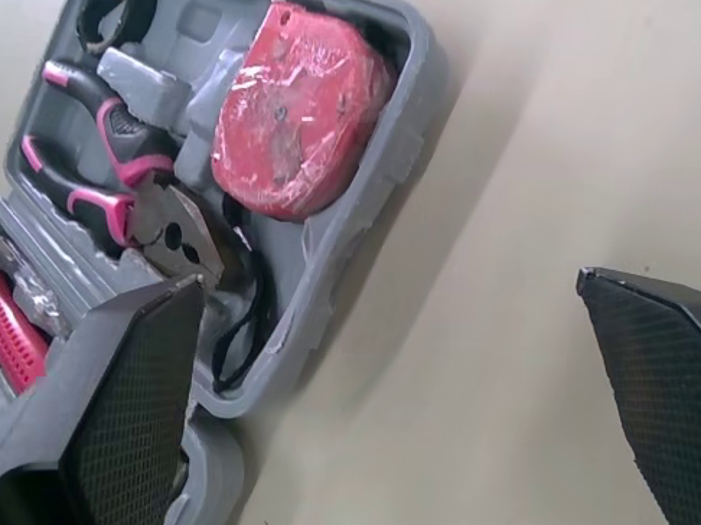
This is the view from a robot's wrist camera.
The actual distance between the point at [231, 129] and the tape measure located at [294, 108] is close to 0.026 meters.
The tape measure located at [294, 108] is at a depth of 0.151 meters.
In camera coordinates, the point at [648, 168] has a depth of 0.119 meters.
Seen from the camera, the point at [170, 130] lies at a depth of 0.205 meters.
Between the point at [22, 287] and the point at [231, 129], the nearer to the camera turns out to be the point at [231, 129].
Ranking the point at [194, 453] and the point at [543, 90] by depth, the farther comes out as the point at [194, 453].
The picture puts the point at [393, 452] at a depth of 0.143 meters.
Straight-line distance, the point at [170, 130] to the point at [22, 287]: 0.104 meters.
